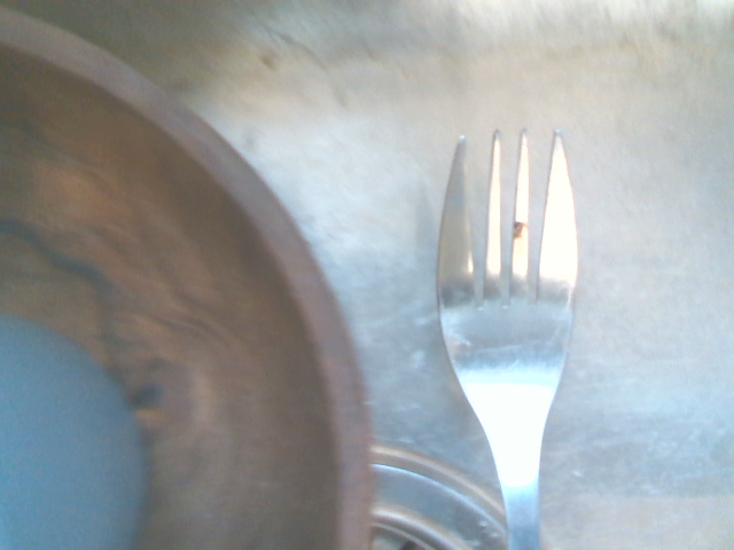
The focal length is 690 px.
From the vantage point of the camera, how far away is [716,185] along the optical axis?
18.2 cm

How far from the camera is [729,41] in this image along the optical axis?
7.19 inches

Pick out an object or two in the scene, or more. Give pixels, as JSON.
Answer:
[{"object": "fork", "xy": [507, 332]}]

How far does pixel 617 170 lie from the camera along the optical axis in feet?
0.595

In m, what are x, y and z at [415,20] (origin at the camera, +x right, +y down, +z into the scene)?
(0.013, -0.067, 0.183)

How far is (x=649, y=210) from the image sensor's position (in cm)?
18.1

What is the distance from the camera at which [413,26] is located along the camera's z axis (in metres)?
0.183

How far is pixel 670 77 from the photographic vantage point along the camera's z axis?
183mm

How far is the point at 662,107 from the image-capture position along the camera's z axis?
18.2 cm

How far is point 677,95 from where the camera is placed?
0.183 metres

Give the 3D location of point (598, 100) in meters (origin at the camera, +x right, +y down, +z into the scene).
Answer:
(0.060, -0.046, 0.182)

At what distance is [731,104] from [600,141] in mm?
35
